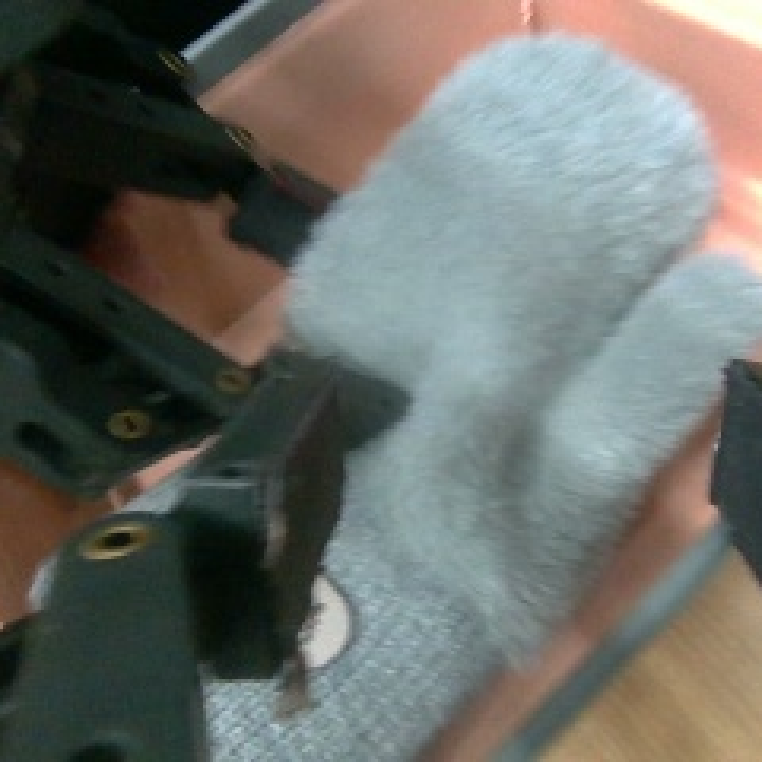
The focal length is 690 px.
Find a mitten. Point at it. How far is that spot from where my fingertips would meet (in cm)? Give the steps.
Where the fingertips would meet: pixel (517, 420), depth ≈ 11.2 cm
Mitten: pixel (522, 303), depth ≈ 16.0 cm
Forward = object depth − fingertip depth = 16.0 − 11.2 = 4.8 cm
Right of the fingertips ≈ 0.5 cm
Down from the fingertips ≈ -2.4 cm
Distance = √(forward² + right² + down²) = √(4.8² + 0.5² + (-2.4)²) = 5.4 cm
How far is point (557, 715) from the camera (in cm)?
10.6
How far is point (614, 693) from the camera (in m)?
0.177
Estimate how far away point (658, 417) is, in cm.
15.7
